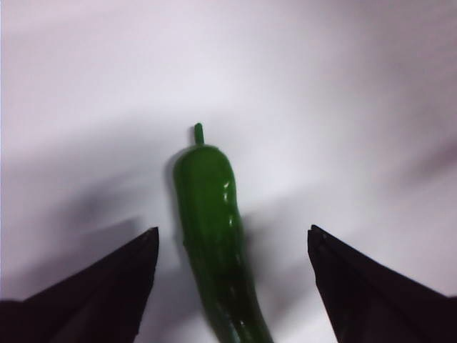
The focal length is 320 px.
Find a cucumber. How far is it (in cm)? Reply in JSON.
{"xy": [212, 229], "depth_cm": 16.4}
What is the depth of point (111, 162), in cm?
19.3
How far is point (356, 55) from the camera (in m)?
0.242
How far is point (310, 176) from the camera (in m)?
0.208
